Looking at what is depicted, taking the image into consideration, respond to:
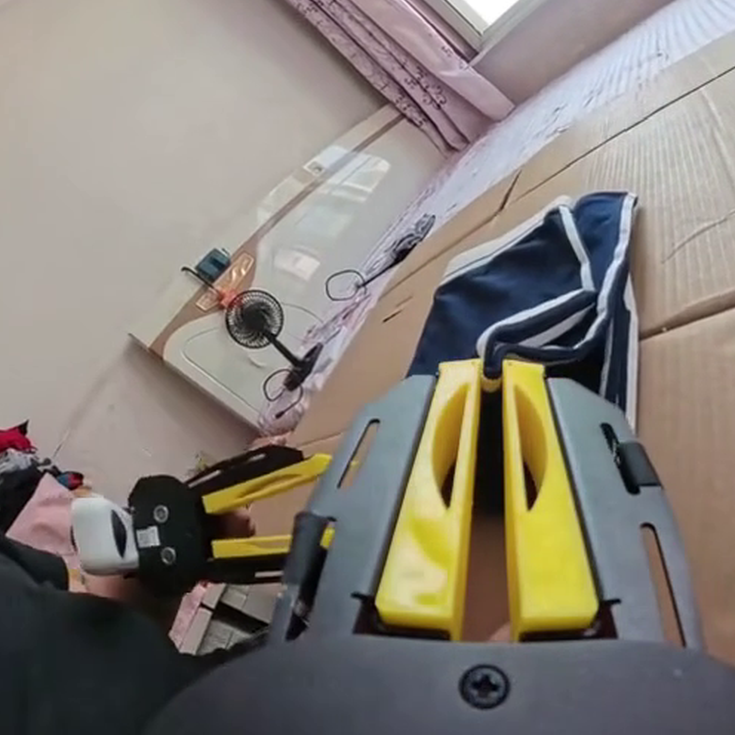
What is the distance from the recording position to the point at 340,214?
2.732 meters

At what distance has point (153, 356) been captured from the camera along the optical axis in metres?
2.149

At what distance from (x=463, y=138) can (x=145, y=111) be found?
2.513m

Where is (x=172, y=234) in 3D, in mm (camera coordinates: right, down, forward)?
(-1196, -762, 2343)

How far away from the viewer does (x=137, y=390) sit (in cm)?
208.0

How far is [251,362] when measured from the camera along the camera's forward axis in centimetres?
216.0

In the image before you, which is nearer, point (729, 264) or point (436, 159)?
point (729, 264)

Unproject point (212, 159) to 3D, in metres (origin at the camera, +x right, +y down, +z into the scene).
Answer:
(-1.094, -1.340, 2.543)

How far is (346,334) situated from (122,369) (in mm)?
1303

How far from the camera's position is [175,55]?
2.523 m

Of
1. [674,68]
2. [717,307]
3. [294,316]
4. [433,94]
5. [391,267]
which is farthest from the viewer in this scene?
[433,94]

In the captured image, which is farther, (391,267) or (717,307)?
(391,267)

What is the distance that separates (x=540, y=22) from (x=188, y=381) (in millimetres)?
3398

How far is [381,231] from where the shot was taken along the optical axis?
2.805 meters

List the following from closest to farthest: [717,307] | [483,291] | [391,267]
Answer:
[717,307], [483,291], [391,267]

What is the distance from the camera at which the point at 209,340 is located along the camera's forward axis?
2136 millimetres

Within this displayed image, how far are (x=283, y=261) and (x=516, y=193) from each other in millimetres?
1686

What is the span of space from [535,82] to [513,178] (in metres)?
2.383

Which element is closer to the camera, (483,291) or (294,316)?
(483,291)

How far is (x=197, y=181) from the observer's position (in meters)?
2.473

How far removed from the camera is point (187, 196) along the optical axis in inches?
95.46

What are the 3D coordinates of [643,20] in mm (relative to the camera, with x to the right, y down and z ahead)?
(1683, -2432, 1788)

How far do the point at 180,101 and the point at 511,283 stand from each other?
305.2 centimetres
